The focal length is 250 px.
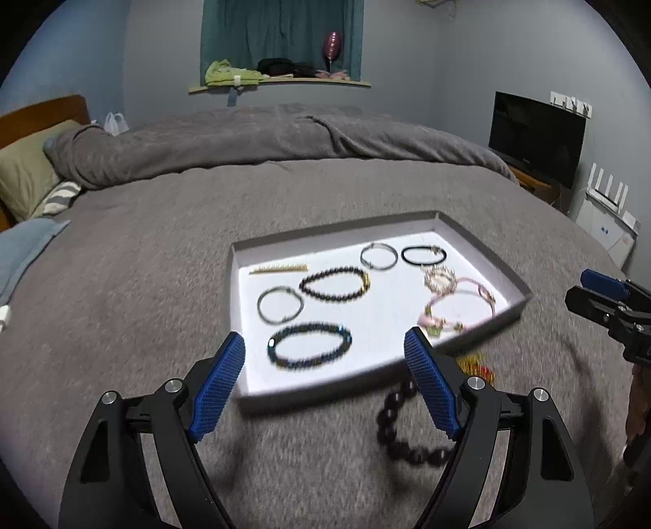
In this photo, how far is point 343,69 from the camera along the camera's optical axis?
1910 mm

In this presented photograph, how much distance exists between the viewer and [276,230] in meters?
0.357

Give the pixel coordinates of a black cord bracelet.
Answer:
(423,255)

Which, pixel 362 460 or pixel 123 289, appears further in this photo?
pixel 123 289

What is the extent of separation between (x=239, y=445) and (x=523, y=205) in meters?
0.752

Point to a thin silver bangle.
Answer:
[281, 304]

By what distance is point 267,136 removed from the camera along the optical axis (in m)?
0.646

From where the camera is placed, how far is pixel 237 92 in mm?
1637

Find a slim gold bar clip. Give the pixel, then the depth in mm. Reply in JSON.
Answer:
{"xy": [280, 267], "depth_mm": 289}

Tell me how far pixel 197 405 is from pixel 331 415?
11.8 cm

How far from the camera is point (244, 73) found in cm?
154.2

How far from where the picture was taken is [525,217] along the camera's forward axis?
439 mm

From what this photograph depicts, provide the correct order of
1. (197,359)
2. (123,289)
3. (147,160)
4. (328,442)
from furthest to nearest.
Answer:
(147,160), (123,289), (197,359), (328,442)

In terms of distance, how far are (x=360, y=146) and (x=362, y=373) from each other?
0.688m

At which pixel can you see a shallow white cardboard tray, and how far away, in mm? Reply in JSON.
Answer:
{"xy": [386, 305], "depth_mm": 242}

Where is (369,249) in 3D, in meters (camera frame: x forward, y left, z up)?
(0.317, -0.056, 0.026)

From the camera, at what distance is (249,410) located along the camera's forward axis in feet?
0.495

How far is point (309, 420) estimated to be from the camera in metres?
0.153

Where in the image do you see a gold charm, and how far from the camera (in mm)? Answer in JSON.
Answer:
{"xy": [366, 280], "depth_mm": 267}

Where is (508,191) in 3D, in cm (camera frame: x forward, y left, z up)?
(58.6, -55.5, 23.7)

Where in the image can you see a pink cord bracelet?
(460, 307)

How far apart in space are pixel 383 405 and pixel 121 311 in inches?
11.46
